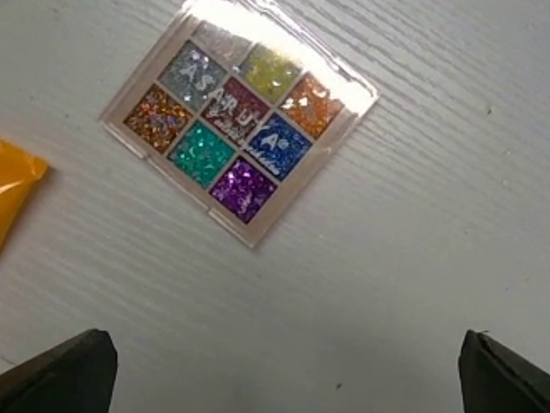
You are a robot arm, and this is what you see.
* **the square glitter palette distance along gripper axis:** 0.110 m
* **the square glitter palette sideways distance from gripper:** left by 0.021 m
